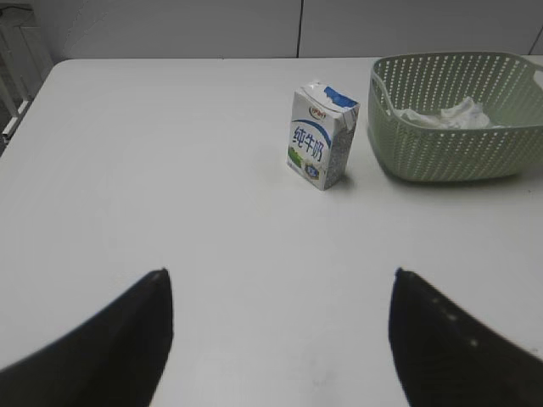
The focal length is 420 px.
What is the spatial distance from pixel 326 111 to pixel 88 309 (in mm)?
289

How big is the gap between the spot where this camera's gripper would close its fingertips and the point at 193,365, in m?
0.254

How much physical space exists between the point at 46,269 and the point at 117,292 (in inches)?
3.01

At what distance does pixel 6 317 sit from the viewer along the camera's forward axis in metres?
0.360

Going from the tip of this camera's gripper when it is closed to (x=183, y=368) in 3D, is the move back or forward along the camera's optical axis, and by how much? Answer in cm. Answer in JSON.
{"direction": "forward", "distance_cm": 21.7}

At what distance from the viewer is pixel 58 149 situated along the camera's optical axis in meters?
0.519

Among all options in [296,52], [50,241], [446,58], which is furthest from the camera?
[296,52]

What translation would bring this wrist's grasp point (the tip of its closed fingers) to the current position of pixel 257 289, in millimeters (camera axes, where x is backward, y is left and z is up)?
(-270, 18, -59)

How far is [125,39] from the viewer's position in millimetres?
661

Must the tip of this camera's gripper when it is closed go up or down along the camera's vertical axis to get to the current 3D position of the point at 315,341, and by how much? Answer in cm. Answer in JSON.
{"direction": "down", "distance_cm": 9.6}

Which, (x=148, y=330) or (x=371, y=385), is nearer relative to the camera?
(x=148, y=330)

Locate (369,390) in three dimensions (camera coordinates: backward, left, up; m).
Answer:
(-0.331, -0.075, -0.157)

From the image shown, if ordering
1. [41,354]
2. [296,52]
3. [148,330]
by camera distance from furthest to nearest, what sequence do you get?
1. [296,52]
2. [148,330]
3. [41,354]

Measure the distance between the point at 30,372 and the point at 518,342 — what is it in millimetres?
402

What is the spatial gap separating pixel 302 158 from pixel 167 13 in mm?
343

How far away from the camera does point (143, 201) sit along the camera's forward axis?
1.518 ft

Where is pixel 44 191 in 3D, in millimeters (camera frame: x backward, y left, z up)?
(-468, 256, 1)

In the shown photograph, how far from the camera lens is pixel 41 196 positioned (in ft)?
1.518

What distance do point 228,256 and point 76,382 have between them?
0.350m

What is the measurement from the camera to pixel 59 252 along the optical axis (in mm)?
411

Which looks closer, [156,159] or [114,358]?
[114,358]

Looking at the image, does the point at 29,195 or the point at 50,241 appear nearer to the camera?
the point at 50,241

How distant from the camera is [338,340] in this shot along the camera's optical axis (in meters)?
0.359

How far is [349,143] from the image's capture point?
45.7 cm

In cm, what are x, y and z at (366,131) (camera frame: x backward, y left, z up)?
(-57.2, -12.6, 8.3)

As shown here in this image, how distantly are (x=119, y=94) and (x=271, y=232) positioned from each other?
33.4 cm

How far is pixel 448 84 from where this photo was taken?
56.3cm
